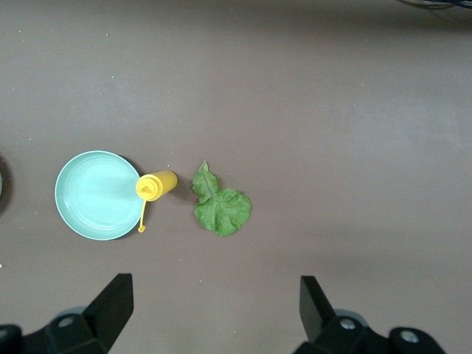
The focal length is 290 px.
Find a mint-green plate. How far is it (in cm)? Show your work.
Pixel: (99, 203)
Opposite edges: (98, 151), (98, 240)
Span in the image = 240 - 151 = 89 px
Real span ≈ 19.7 cm
Depth = focal length × real span / span in the image = 290 × 19.7 / 89 = 64.2 cm
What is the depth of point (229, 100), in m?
0.624
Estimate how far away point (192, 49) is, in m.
0.614
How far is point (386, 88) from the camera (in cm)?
62.0
